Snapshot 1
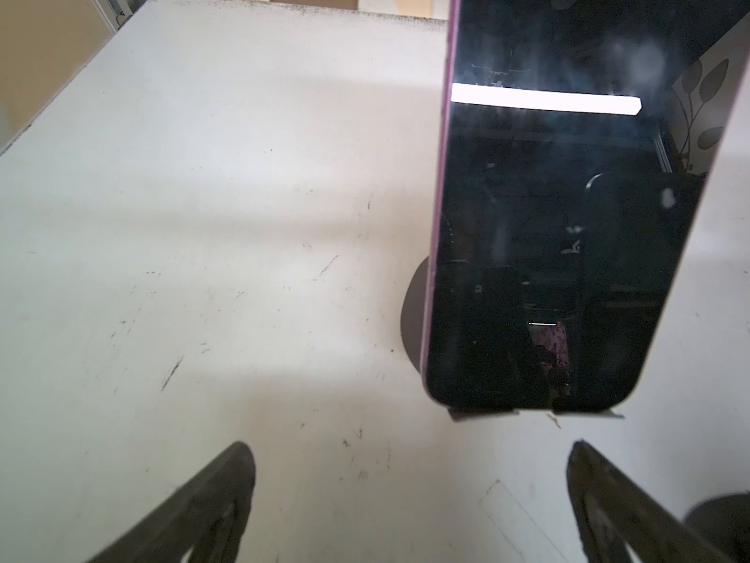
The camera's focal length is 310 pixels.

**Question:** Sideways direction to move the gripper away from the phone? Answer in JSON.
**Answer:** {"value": "left"}

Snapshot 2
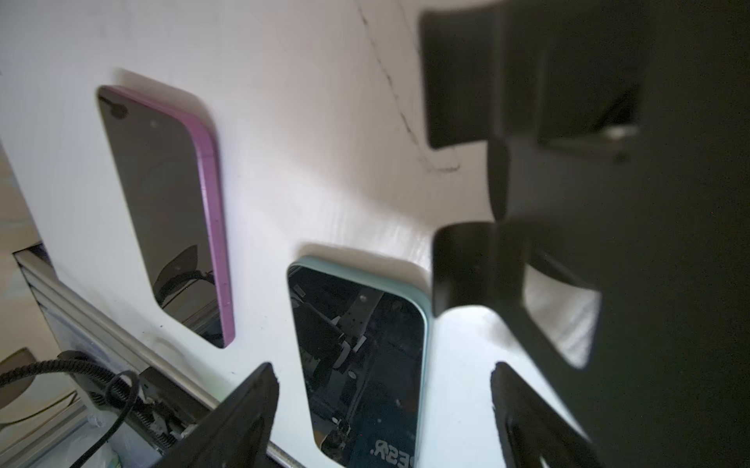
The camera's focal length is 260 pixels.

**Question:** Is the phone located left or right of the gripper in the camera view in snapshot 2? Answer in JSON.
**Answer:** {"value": "left"}

